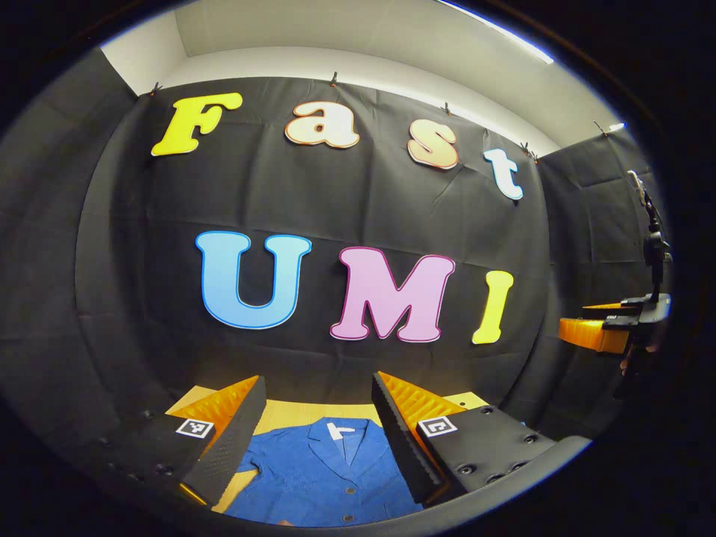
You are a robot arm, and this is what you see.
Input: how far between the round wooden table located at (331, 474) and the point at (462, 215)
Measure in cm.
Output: I don't see any round wooden table in this image.
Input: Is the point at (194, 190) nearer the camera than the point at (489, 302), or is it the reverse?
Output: The point at (194, 190) is in front.
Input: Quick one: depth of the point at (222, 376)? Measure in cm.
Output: I'd say 62.8 centimeters.
